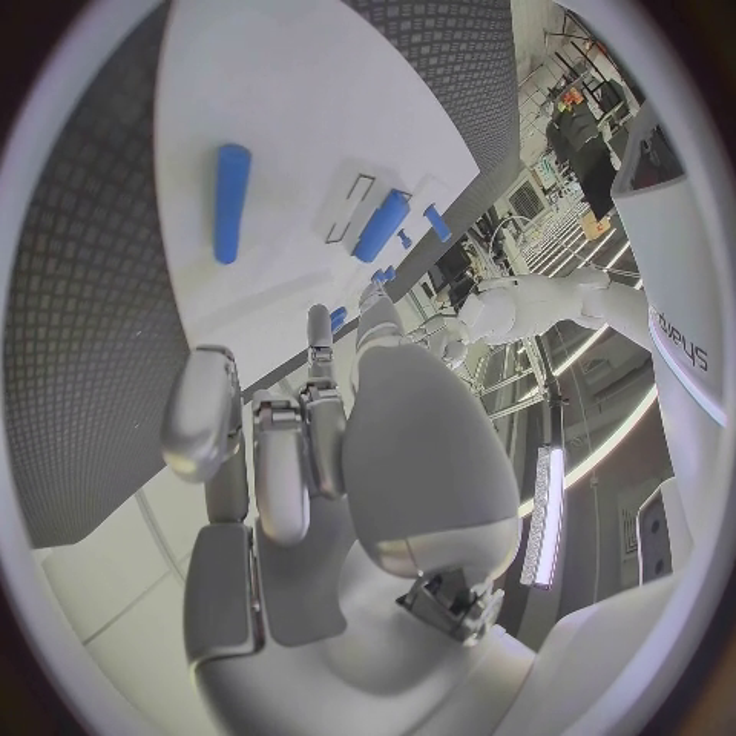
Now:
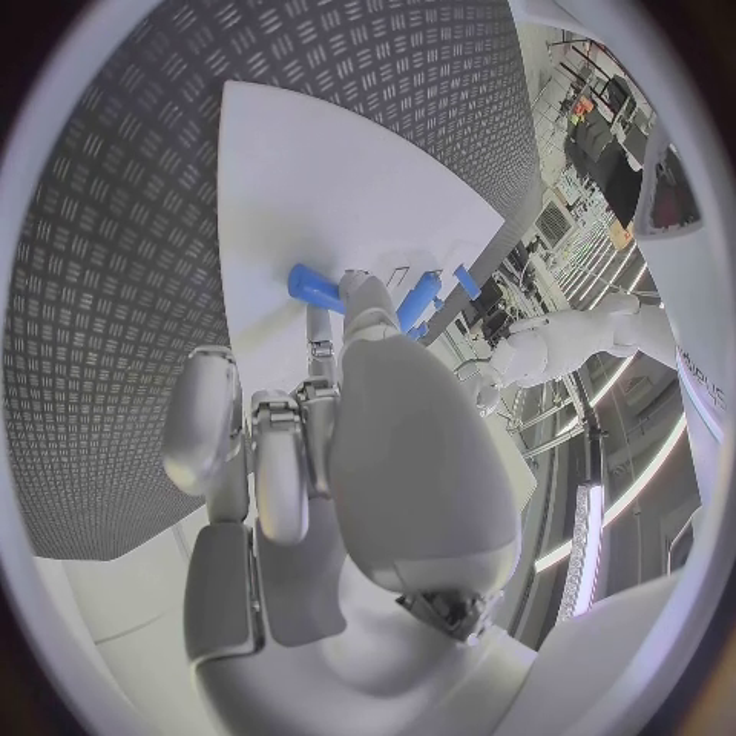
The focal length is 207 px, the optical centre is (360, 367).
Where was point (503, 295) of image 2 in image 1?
[471, 263]
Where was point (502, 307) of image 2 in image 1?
[469, 274]
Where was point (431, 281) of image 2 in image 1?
[398, 202]
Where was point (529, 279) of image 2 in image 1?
[499, 246]
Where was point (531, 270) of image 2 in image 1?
[501, 237]
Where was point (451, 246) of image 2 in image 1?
[423, 178]
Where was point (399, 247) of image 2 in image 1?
[366, 158]
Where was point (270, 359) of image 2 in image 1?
[215, 272]
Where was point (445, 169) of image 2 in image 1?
[421, 82]
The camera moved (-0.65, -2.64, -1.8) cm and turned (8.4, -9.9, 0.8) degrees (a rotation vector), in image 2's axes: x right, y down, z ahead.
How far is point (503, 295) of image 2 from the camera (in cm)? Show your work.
Same point in image 1: (471, 263)
Lens distortion: too large to triangulate
Depth ≈ 157.2 cm
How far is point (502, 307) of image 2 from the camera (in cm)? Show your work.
Same point in image 1: (469, 274)
Lens distortion: too large to triangulate
Depth ≈ 158.8 cm
